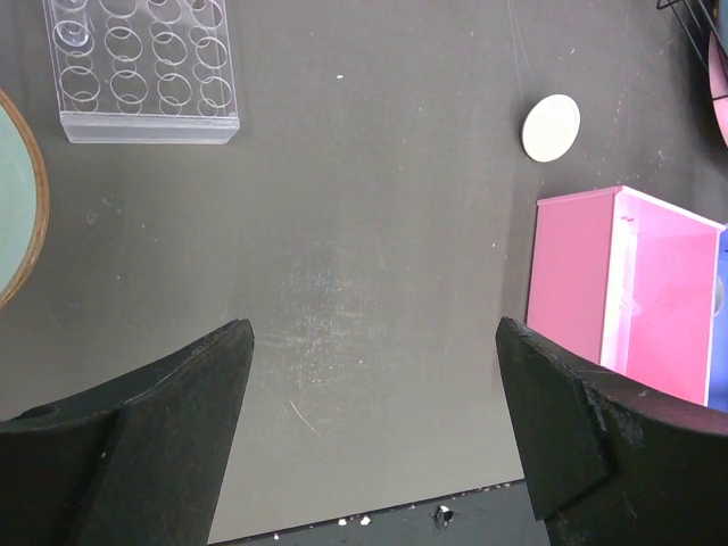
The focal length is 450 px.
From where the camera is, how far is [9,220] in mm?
167

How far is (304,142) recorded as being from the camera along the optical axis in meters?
0.273

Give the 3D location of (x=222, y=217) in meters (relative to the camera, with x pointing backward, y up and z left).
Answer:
(-0.250, 0.032, 0.083)

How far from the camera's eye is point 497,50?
348mm

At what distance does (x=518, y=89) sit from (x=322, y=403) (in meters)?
0.288

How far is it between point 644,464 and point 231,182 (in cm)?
23.6

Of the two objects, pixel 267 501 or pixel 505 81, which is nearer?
pixel 267 501

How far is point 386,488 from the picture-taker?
1.004ft

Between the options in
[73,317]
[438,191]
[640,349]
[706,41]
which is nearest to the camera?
[73,317]

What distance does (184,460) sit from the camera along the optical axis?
0.322 ft

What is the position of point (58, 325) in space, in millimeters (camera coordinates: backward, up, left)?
(-214, -25, 152)

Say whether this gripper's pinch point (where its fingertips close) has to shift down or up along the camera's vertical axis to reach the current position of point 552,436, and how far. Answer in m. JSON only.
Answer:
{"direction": "down", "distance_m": 0.018}

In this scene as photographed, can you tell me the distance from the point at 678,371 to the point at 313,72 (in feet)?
1.290

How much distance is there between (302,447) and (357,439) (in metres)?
0.039

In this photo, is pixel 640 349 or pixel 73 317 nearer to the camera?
pixel 73 317

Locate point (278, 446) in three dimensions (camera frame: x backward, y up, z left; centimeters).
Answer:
(-26.8, -10.5, 5.6)

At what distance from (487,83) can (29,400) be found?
0.355 m

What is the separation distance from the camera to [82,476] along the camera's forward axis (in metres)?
0.065

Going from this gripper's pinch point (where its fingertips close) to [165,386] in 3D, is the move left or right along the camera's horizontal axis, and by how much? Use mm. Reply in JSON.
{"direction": "left", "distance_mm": 42}

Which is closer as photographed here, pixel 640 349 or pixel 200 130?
pixel 200 130

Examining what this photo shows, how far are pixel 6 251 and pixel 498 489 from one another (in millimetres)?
357

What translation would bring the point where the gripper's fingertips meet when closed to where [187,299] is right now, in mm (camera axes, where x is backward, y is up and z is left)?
(-93, 5, 101)

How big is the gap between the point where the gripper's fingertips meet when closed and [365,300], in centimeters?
14.6

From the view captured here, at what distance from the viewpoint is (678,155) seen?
1.566 ft

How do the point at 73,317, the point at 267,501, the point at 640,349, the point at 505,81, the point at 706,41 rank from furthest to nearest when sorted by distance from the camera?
the point at 706,41
the point at 640,349
the point at 505,81
the point at 267,501
the point at 73,317

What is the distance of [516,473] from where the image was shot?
1.206 ft

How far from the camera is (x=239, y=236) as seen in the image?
255 millimetres
